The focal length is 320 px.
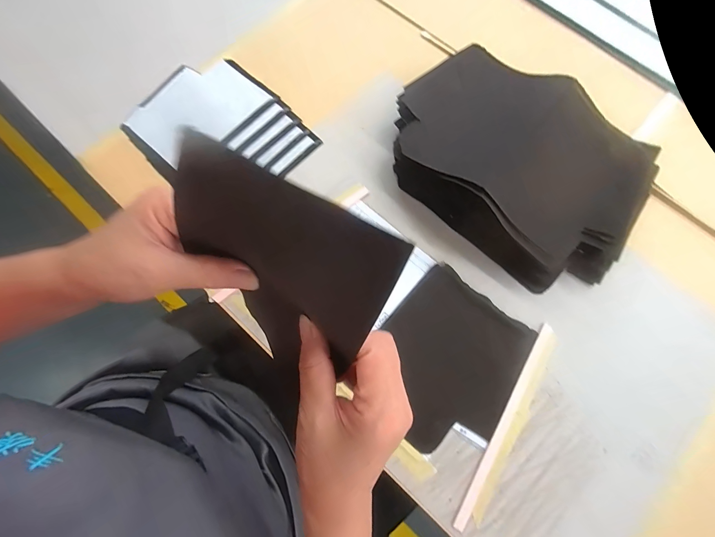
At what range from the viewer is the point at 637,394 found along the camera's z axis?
0.330 meters

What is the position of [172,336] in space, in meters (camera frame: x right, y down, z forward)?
(-0.248, 0.092, 0.426)

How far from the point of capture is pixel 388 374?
18.5cm

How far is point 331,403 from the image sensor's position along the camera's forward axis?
0.197 metres

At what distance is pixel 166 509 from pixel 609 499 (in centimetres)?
38.2

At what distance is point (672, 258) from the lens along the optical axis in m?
0.364

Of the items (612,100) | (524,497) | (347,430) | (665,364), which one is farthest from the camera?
(612,100)

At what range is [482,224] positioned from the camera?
35.2 centimetres

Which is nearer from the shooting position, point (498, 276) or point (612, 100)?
point (498, 276)

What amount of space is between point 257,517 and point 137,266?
0.789 ft

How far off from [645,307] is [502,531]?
28.0 centimetres

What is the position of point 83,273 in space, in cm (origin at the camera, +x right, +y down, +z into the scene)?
(-17.1, 0.3, 19.8)

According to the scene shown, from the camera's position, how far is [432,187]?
37.3 cm

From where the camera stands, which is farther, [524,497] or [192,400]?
[192,400]

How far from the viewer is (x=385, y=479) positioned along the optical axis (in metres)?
0.462

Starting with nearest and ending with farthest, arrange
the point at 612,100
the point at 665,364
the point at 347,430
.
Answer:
the point at 347,430 < the point at 665,364 < the point at 612,100

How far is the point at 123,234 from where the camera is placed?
0.195 metres

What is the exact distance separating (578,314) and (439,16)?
455mm

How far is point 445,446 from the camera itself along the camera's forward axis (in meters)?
0.316

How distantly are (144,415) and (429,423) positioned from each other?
280 mm

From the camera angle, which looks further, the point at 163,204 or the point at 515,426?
the point at 515,426

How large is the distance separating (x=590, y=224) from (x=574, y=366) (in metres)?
0.151

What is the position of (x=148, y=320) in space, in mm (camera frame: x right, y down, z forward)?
(-310, 77, 471)
